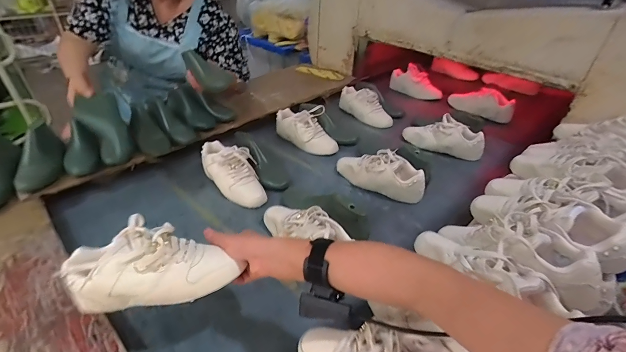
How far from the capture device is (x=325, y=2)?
1.538 meters

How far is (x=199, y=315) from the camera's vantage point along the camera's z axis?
56.9 cm

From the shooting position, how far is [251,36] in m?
2.287

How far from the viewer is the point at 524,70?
3.490ft

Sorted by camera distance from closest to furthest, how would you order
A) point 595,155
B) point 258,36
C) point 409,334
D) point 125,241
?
point 409,334, point 125,241, point 595,155, point 258,36

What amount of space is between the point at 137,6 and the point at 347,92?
840 mm

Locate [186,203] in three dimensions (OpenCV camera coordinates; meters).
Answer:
(-0.335, 0.072, 0.846)

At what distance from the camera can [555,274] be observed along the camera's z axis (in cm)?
45.5

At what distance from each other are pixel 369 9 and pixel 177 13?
78.3cm

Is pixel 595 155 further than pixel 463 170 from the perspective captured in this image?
No

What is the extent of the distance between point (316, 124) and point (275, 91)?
0.446m

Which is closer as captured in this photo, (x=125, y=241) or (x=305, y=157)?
(x=125, y=241)

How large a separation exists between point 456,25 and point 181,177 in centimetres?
108.1

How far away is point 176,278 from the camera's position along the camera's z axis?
44.8 centimetres

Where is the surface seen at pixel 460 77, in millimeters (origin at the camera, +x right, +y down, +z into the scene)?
(1001, -666, 2158)

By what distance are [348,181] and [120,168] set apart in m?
0.639

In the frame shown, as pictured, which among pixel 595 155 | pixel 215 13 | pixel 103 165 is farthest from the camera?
pixel 215 13

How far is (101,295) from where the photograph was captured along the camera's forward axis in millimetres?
433

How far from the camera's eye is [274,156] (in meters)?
1.069

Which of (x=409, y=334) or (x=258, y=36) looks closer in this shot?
(x=409, y=334)

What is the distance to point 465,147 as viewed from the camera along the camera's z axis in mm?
1077

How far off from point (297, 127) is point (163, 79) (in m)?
0.584

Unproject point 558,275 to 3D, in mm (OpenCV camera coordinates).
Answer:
(349, 141, 453)
